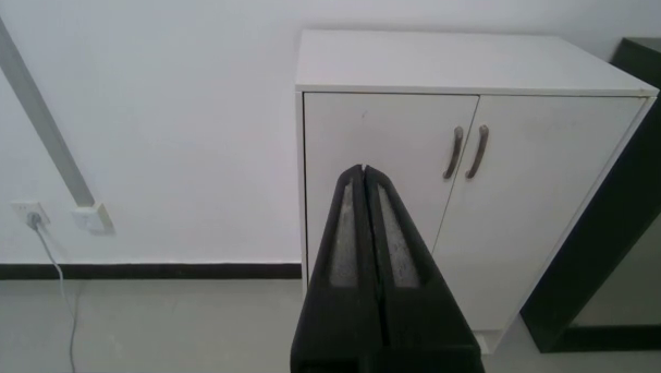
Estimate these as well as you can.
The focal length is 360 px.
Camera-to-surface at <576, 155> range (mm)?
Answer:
531 mm
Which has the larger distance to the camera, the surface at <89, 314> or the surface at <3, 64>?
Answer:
The surface at <89, 314>
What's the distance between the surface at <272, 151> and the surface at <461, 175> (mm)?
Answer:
434 mm
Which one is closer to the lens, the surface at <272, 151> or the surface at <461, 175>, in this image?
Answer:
The surface at <461, 175>
